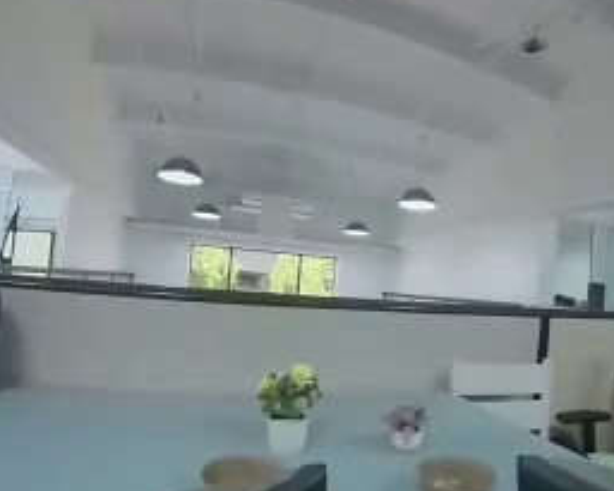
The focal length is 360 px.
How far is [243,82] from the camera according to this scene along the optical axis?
440.6cm

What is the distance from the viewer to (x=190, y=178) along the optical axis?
4388 mm

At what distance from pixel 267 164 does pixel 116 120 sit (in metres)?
2.378

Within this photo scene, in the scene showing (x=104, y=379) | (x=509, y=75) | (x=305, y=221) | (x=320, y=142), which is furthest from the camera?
(x=305, y=221)

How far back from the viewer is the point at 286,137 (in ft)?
17.960

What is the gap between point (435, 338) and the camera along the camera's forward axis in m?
1.038

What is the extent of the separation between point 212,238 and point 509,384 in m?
5.548

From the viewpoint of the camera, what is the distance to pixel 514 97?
3.816m

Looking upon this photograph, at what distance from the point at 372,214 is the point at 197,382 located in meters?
5.402

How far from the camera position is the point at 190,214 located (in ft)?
20.800

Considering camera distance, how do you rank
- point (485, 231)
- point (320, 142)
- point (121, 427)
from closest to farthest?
point (121, 427)
point (485, 231)
point (320, 142)

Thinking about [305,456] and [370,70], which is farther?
[370,70]

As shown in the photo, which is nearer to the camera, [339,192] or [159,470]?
[159,470]

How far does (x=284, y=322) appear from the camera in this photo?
969 mm

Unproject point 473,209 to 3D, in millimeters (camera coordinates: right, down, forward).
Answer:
(2383, -565, 4860)

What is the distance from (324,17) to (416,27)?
0.934 metres

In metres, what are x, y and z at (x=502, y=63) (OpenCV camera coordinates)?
(2.027, -2.102, 3.400)

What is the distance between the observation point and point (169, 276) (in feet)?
19.216

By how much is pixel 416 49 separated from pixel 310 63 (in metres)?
1.269

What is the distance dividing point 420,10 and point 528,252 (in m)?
3.152

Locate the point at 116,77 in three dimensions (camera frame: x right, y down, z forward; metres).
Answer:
(-2.592, -2.184, 4.655)

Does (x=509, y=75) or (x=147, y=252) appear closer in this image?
(x=509, y=75)

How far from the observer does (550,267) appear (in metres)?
3.783
